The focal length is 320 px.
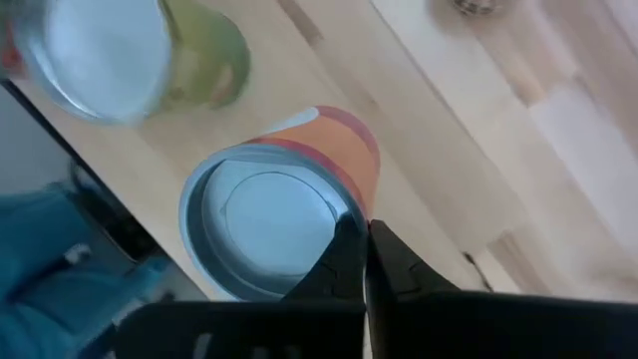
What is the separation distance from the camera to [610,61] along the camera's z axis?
0.235m

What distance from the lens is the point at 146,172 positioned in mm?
262

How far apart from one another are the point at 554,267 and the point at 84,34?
36.4cm

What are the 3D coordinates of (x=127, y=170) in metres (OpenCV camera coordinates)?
(-0.158, -0.009, 0.264)

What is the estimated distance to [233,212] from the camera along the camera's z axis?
0.386ft

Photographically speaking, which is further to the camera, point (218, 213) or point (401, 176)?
point (401, 176)

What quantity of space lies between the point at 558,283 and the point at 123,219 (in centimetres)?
39.1

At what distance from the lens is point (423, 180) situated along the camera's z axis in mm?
278

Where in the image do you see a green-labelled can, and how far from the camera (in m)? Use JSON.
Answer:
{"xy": [100, 50], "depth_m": 0.140}

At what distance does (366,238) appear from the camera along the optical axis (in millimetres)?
94

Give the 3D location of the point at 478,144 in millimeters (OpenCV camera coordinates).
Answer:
(128, -30, 264)

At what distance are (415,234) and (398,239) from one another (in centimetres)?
17.0

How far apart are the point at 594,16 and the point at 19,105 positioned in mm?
485

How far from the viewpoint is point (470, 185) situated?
0.898 feet

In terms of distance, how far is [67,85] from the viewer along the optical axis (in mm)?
143

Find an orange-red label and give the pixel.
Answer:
[351,157]

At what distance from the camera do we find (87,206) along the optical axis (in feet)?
0.931

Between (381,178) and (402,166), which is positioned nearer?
(381,178)
